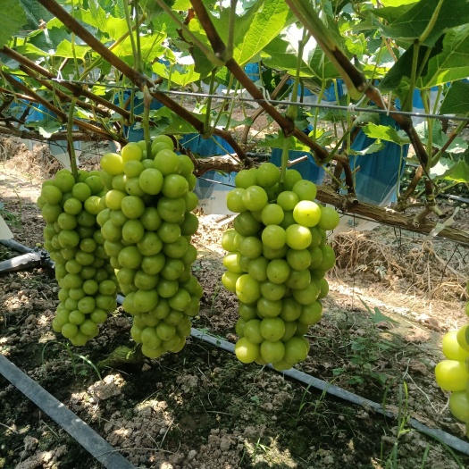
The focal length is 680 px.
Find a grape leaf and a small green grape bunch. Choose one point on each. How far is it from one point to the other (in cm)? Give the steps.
Grape leaf: at (406, 65), depth ≈ 65.3 cm
Small green grape bunch: at (153, 240), depth ≈ 70.3 cm
Difference in the image plane ≈ 30.3 cm
Depth difference = 70.3 - 65.3 = 5.0 cm
Distance = √(difference in the image plane² + depth difference²) = √(30.3² + 5.0²) = 30.7 cm
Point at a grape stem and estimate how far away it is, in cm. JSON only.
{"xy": [71, 138], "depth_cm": 79.2}
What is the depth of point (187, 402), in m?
1.085
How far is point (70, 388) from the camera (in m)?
1.126
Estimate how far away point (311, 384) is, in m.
1.114
